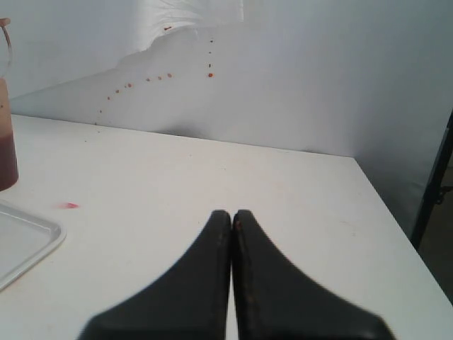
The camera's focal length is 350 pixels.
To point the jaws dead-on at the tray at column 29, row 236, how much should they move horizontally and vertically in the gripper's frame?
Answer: left by 227 millimeters, down by 157 millimeters
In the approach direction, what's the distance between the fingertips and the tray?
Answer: ~252 millimeters
